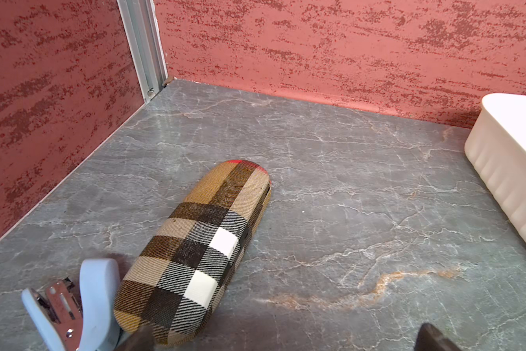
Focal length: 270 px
Is the plaid brown pouch at (195, 252) situated farther than 5 cm from the tips of the gripper's fingers, straight-line? yes
In the wrist camera image, does the pale blue stapler at (81, 314) need to be moved right or left to be at the plaid brown pouch at (195, 252)? right
Relative to the plaid brown pouch at (195, 252), is the pale blue stapler at (81, 314) up or down in the image? down
